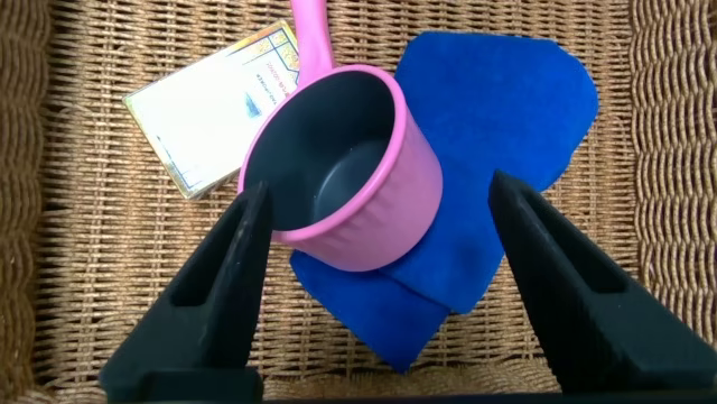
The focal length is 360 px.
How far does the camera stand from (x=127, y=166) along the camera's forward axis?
0.20 m

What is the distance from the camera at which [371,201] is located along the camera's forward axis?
12.7 centimetres

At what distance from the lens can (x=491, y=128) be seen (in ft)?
0.62

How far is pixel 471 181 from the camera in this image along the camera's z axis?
0.609ft

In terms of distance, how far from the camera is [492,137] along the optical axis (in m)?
0.19

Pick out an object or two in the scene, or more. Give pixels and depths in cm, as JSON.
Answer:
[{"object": "card", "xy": [207, 113], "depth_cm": 19.5}, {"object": "pink pot", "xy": [347, 167], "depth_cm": 18.1}]

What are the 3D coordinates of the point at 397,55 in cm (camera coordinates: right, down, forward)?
(3.0, -9.6, 23.8)

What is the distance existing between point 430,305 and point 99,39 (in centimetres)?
23.4

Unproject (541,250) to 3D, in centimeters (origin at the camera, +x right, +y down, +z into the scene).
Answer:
(4.6, 1.2, 8.8)

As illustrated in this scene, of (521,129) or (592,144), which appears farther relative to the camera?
(592,144)

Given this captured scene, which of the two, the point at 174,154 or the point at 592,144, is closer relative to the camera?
the point at 174,154

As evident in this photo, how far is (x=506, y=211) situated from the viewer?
4.24 inches

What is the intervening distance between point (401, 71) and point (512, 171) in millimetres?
85

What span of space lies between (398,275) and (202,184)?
0.373 ft

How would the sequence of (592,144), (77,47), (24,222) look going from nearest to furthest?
(24,222) < (77,47) < (592,144)

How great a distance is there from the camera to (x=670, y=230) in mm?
239

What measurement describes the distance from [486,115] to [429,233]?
0.228 ft

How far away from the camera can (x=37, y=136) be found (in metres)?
0.18
